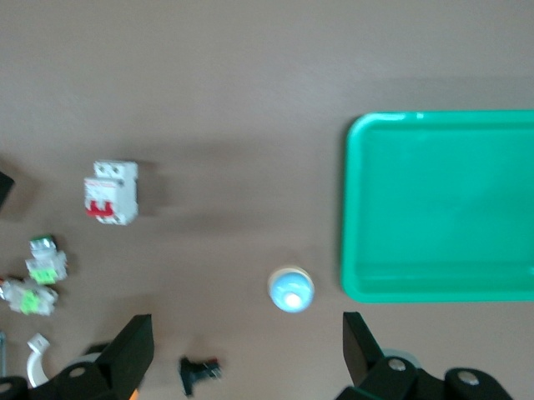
Q1. Does the green tray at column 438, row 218 lie left or right of the jaws?
1. left 2. right
A1. 2. right

Q2. Calculate the tool-frame translation, excluding approach, that aligns the gripper with the circuit breaker at column 112, row 189.
1. left 174 mm and up 48 mm 2. right 174 mm and down 48 mm 3. left 174 mm and down 48 mm 4. right 174 mm and up 48 mm
A2. 1. left 174 mm and up 48 mm

Q3. Along the approach direction, how far must the gripper still advance to reach the circuit breaker at column 112, row 189?
1. 392 mm 2. 1147 mm 3. 670 mm 4. 229 mm
A3. 4. 229 mm

